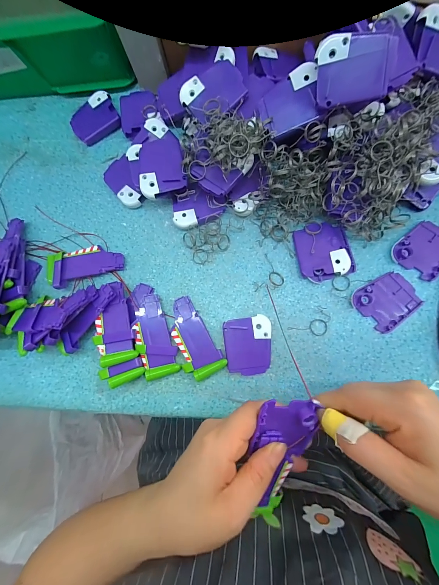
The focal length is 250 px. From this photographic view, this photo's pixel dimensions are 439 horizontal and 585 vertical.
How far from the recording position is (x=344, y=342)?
10.81 inches

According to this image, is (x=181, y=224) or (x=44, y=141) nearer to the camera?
(x=181, y=224)

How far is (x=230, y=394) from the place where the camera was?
276 millimetres

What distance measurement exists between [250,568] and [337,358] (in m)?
0.188

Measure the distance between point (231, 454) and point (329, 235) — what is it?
0.237 m

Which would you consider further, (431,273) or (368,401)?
(431,273)

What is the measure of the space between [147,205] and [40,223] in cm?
13.8

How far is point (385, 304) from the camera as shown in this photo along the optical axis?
27.2cm

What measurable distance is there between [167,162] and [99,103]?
0.452 ft

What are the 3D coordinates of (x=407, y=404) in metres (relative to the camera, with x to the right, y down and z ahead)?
(0.119, 0.071, 0.162)

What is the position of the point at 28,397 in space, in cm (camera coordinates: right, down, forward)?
(-21.8, 12.0, 29.0)

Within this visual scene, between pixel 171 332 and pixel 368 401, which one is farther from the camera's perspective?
pixel 171 332

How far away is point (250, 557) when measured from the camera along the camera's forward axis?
19.0 centimetres

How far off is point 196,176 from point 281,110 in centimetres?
10.6

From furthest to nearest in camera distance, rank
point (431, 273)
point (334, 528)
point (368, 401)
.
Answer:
1. point (431, 273)
2. point (334, 528)
3. point (368, 401)

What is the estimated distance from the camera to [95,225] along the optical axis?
0.315 m

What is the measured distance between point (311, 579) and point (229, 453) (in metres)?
0.093

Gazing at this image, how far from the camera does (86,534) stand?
0.229 metres

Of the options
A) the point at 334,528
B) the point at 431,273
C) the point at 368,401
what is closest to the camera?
the point at 368,401

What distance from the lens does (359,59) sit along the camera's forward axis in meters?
0.216

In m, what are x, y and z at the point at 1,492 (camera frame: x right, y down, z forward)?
(-0.558, 0.514, 0.652)

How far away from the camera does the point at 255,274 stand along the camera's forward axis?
293 mm

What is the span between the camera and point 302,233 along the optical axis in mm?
287
